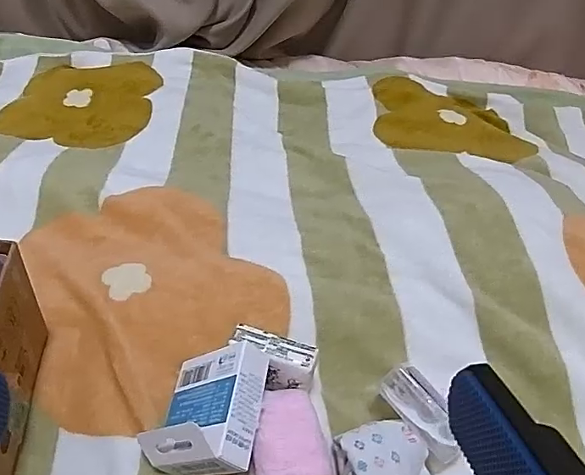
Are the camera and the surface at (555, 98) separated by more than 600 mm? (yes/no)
Yes.
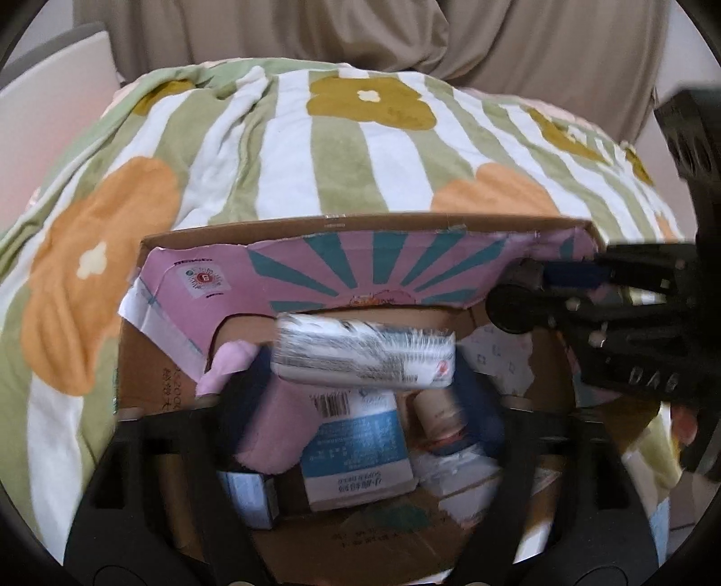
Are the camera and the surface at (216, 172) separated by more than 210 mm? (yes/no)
Yes.
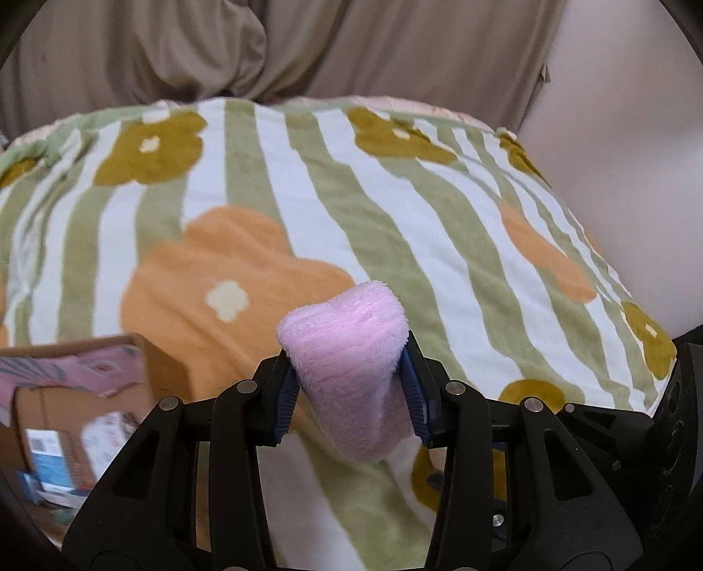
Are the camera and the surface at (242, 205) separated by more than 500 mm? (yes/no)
No.
